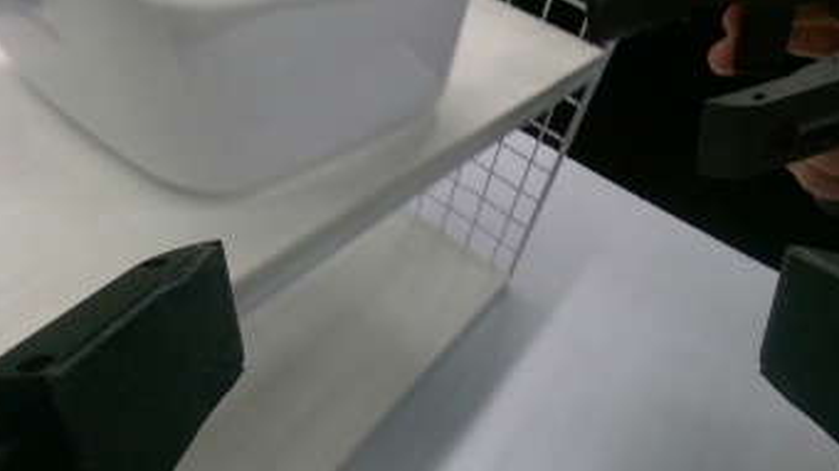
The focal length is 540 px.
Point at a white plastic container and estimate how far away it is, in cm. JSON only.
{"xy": [230, 77], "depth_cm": 12.0}
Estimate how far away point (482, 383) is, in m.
0.37
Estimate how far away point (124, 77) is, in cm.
12.4
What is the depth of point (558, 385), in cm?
38.4
